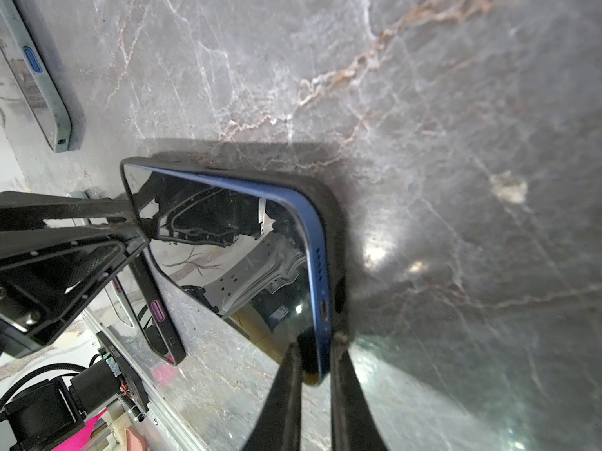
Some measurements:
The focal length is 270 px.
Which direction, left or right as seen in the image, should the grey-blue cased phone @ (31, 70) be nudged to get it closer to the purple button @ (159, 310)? right
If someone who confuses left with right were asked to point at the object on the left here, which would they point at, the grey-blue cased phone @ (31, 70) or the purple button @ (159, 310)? the purple button
